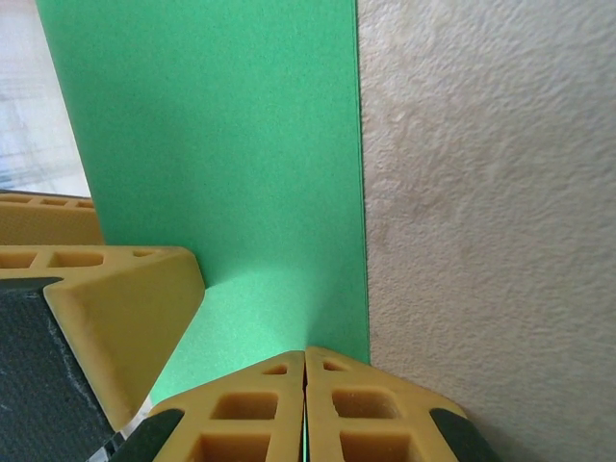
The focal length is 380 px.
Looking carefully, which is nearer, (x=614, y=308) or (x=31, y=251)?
(x=614, y=308)

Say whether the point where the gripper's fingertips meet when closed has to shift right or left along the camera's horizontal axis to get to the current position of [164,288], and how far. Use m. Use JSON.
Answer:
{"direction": "left", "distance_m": 0.033}

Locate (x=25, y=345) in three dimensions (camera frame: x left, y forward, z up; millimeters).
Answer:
(52, 70, -22)

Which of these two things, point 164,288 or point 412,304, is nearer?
point 412,304

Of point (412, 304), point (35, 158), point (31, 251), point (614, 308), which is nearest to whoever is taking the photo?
point (614, 308)

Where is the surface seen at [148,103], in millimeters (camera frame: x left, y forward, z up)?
(40, 96, 32)

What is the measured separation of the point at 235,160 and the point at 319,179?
0.025 meters

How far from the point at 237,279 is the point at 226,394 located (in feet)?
0.116

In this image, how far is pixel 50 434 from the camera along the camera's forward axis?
76mm

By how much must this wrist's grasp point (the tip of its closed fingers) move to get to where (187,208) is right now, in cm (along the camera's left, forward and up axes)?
(3.3, 1.0, 3.9)

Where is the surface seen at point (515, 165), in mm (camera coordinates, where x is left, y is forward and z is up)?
(-26, 46, 8)

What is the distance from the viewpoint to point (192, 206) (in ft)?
0.334

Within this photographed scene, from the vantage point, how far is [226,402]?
70 millimetres

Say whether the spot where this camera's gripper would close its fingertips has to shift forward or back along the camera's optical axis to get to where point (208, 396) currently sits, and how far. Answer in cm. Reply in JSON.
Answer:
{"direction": "back", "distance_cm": 2.5}

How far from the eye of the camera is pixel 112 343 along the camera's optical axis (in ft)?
0.250

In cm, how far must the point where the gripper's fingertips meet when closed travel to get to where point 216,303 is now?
3.3

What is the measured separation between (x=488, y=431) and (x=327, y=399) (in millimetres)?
27

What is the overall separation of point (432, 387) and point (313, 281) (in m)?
0.031

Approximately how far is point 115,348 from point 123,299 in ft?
0.033

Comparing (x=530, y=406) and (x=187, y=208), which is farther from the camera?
(x=187, y=208)

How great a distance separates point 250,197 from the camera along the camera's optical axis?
87mm

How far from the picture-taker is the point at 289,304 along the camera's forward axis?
90mm

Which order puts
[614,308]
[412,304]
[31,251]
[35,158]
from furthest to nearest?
[35,158] > [31,251] > [412,304] > [614,308]

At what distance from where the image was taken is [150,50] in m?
0.089

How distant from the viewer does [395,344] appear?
2.77 inches

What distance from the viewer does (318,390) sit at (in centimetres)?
7.0

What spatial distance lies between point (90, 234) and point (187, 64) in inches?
3.24
